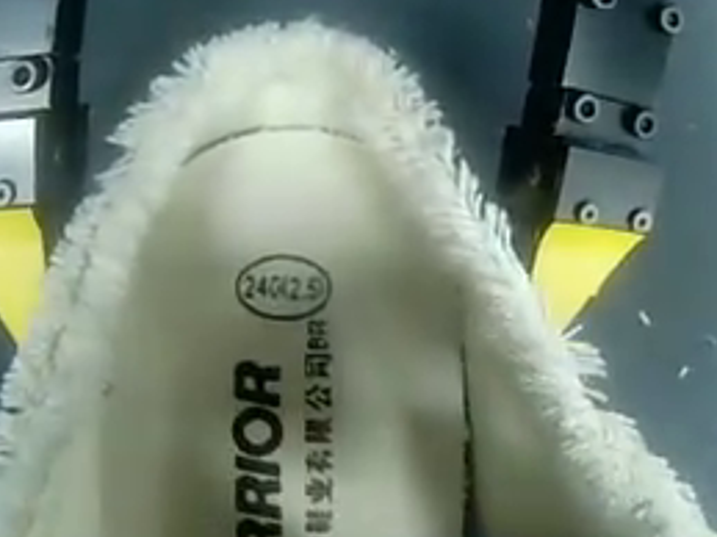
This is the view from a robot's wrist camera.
Does the camera see point (x=23, y=159) at a greater distance than point (x=388, y=452)? Return a boolean.
Answer:
false
For this photo, is point (x=283, y=494) or point (x=696, y=408) closer to the camera?
Answer:
point (x=283, y=494)
Tell me the distance from the viewpoint to point (x=319, y=9).
Answer:
about 14.5 cm
Where along the depth axis is point (x=480, y=347), counting from the camera?
Answer:
about 9.7 cm
What's the spatial distance between point (x=319, y=9) and point (x=388, y=452)?
Answer:
about 11.3 cm
